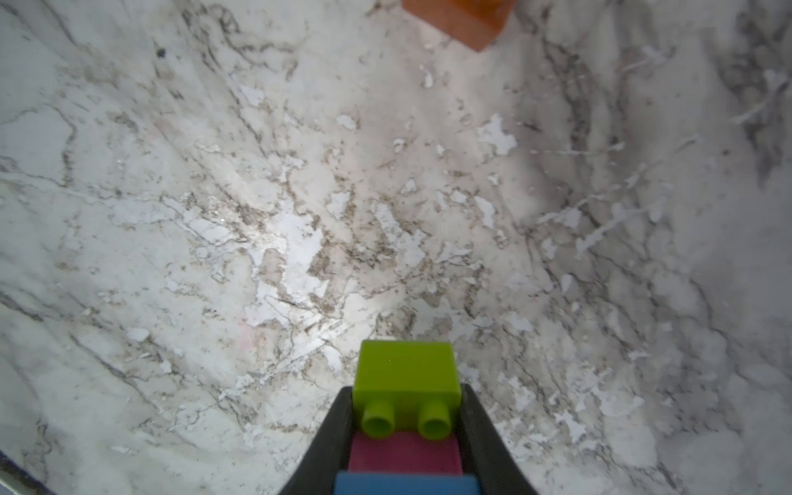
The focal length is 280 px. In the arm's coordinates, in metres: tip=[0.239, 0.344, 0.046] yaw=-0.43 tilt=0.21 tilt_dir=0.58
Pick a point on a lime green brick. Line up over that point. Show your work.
Lime green brick: pixel (405, 390)
Spot straight below the gripper: (399, 404)
Error right in the image ≈ 0.001 m
Error up in the image ≈ 0.016 m
Image right, in the arm's axes = (cos(yaw), sin(yaw)) = (cos(-0.43), sin(-0.43)) = (0.909, -0.417)
Image up, in the arm's axes = (-sin(yaw), cos(yaw)) = (0.417, 0.909)
Move = error right × image right + error up × image up = 0.001 × (0.909, -0.417) + 0.016 × (0.417, 0.909) = (0.008, 0.014) m
New position = tip + move = (0.239, 0.344) + (0.008, 0.014) = (0.247, 0.358) m
Length of the move = √(0.008² + 0.014²) = 0.016 m
Lined up before the move (within 0.02 m)? 0.016 < 0.02, so yes
